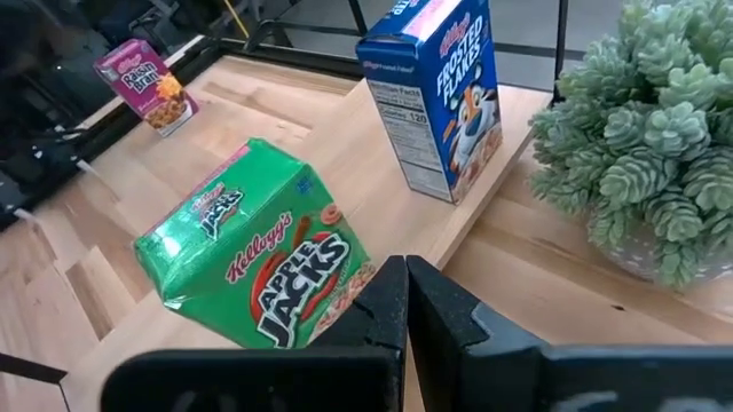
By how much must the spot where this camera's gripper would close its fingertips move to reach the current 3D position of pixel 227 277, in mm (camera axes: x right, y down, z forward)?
(-67, 9, 35)

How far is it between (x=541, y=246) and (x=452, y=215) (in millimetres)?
72

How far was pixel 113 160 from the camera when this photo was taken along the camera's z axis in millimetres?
592

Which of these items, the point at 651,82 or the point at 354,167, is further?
the point at 354,167

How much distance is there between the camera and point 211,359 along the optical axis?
0.035 metres

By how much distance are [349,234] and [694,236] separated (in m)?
0.149

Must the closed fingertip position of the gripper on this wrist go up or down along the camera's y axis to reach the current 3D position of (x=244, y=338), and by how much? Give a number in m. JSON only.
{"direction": "down", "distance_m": 0.038}

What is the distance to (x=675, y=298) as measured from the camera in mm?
221

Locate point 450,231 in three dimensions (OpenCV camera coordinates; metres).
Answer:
(0.052, 0.017, 0.251)

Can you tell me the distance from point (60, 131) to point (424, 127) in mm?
753

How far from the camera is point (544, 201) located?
11.49 inches

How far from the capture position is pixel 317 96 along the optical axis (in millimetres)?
505

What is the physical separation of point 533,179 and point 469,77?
2.93 inches

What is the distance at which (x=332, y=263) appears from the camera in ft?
0.612

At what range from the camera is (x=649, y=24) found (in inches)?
6.95

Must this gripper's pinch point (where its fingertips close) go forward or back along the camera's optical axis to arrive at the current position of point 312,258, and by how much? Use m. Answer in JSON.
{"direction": "forward", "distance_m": 0.065}

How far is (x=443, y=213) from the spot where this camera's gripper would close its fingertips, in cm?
15.8

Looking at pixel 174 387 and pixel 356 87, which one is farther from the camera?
pixel 356 87

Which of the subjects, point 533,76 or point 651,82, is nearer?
point 651,82

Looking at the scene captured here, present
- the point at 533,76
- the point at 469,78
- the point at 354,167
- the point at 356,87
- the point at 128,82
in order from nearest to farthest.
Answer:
1. the point at 469,78
2. the point at 354,167
3. the point at 356,87
4. the point at 128,82
5. the point at 533,76

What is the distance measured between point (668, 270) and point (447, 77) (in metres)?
0.139

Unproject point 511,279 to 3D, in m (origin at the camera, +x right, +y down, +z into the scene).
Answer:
(0.097, 0.052, 0.263)

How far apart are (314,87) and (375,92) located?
0.336 metres

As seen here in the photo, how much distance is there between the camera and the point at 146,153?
22.51 inches

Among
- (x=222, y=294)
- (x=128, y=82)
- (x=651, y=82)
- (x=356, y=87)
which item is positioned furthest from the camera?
(x=128, y=82)

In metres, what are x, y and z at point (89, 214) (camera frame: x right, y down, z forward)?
(-0.396, 0.011, 0.513)

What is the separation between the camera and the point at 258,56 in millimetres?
641
